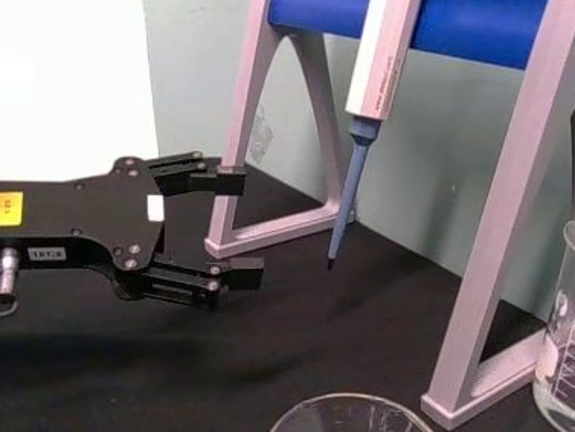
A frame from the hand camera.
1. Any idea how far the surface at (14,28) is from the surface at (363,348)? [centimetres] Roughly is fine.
79 cm
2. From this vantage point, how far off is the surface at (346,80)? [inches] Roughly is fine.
24 in
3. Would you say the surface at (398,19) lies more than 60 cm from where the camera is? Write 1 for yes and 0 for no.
0
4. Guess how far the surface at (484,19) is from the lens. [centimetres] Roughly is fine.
34 cm
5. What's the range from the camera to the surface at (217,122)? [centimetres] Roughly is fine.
89 cm
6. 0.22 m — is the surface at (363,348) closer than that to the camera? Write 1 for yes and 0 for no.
0
